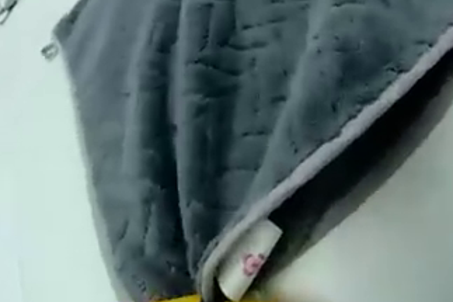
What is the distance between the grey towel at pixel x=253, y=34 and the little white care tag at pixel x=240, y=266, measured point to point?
9.7 cm.
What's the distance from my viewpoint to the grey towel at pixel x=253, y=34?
12.2 cm.
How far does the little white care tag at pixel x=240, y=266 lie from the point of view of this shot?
10.5 cm.
